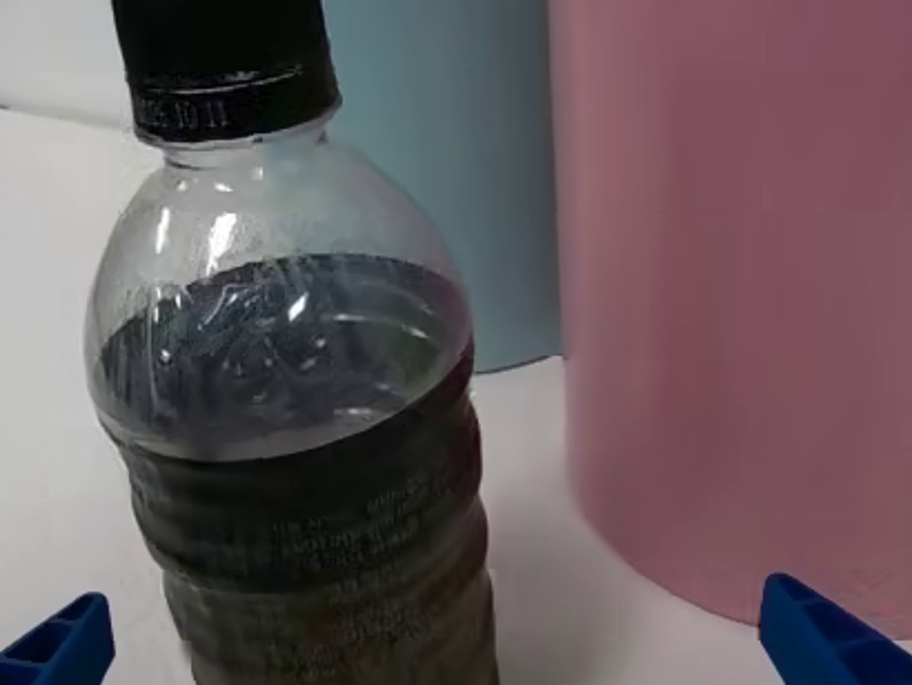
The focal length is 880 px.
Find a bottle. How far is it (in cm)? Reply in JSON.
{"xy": [283, 379], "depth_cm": 13.0}
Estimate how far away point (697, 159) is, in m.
0.18
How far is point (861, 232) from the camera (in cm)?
17.1
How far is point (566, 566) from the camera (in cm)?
26.6
